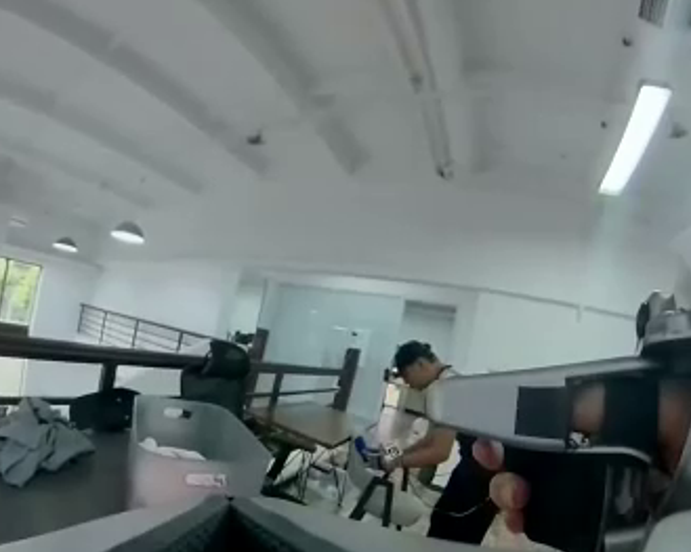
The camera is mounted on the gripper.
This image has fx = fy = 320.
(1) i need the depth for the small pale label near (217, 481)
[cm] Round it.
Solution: 45 centimeters.
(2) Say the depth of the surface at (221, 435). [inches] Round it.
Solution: 29 inches.
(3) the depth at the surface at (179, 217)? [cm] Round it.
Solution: 533 centimeters.
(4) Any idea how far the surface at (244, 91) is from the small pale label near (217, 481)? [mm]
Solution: 3766 millimeters.
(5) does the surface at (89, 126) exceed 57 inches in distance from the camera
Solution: Yes.
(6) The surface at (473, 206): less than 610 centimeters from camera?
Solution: Yes.
